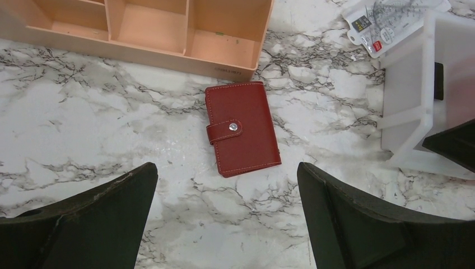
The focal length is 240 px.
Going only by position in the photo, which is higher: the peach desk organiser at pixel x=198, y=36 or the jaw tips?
the peach desk organiser at pixel x=198, y=36
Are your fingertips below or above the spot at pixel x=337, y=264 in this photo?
above
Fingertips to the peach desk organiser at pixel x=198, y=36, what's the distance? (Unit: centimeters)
roughly 22.6 centimeters
